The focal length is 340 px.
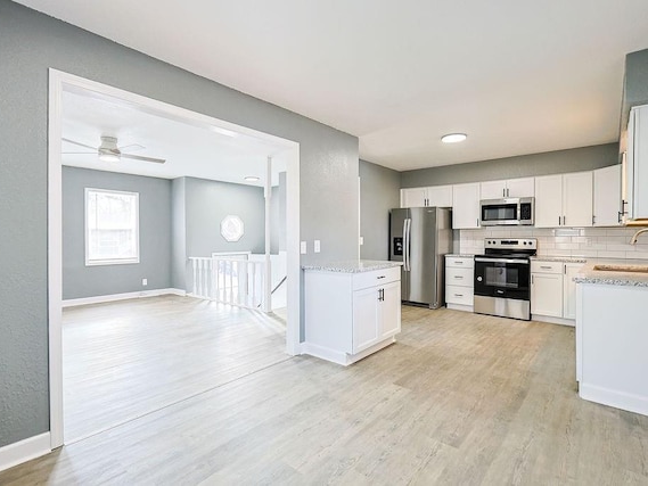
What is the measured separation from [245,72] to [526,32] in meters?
1.92

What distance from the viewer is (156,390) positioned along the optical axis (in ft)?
9.03

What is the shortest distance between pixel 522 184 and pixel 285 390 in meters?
4.59

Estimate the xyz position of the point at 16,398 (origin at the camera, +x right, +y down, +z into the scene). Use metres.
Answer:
(-1.65, 0.84, 1.86)

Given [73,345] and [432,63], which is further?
[73,345]

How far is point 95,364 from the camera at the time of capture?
3342mm

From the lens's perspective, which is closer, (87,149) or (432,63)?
(432,63)

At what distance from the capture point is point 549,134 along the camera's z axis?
4.16 m

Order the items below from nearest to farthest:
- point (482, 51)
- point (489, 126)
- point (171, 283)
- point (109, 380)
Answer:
1. point (482, 51)
2. point (109, 380)
3. point (489, 126)
4. point (171, 283)

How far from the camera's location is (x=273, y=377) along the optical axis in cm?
298

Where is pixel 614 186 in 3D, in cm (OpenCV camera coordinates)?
(378, -74, 438)

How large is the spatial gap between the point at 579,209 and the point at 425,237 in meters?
2.13

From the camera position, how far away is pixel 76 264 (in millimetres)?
6231

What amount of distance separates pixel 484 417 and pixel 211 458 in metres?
1.75

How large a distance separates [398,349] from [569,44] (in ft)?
9.71

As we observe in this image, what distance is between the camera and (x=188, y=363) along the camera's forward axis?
3341 mm

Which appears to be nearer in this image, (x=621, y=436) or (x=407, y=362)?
(x=621, y=436)

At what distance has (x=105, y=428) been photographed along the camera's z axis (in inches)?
87.2

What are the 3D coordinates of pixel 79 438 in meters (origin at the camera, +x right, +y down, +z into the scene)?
(-1.49, 1.19, 2.10)

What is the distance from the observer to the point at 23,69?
187 centimetres

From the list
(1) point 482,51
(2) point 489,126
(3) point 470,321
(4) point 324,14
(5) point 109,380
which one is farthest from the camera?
(3) point 470,321

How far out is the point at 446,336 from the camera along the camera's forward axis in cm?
414

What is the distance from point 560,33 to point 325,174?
230 centimetres
